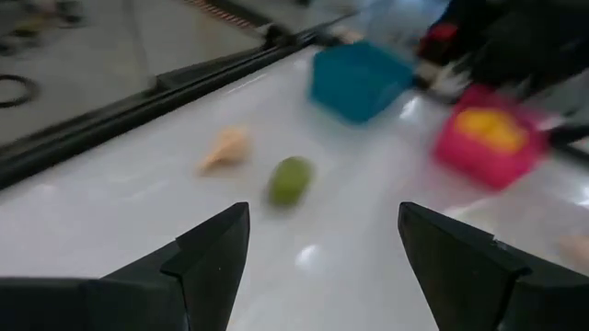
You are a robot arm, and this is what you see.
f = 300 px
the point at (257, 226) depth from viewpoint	0.298 meters.
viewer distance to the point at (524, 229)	0.380 meters.
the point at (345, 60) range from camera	0.576 meters.
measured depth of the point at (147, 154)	0.335 meters.
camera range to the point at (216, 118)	0.411 meters.
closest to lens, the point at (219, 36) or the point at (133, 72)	The point at (133, 72).
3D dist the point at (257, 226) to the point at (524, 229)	0.342 meters.
